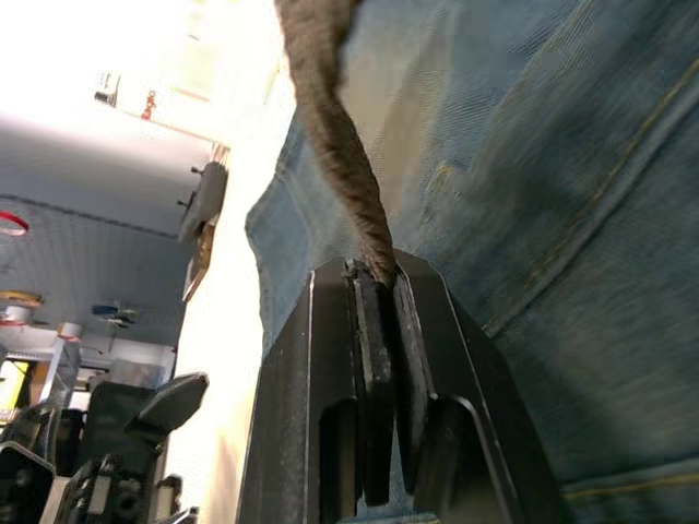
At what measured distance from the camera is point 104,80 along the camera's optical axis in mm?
695

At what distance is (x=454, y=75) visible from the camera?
0.168 metres

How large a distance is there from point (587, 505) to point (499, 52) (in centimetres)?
13.2

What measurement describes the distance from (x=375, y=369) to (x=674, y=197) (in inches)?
2.55

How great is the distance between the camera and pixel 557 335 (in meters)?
0.092

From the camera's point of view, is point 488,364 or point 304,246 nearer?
point 488,364

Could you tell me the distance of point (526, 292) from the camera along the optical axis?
0.102 meters

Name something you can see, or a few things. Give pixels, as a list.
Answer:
- braid (333, 153)

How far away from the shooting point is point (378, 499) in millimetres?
67

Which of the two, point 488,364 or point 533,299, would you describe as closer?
point 488,364

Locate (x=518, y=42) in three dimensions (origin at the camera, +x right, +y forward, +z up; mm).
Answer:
(53, 135, 68)

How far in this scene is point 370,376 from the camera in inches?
2.40

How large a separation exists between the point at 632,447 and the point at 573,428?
1.1 cm

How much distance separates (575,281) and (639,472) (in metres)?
0.037

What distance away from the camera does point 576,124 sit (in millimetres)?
104

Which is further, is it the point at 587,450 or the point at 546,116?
the point at 546,116

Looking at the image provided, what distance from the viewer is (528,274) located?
0.103m

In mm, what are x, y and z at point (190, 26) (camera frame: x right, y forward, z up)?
(-235, 630, 341)
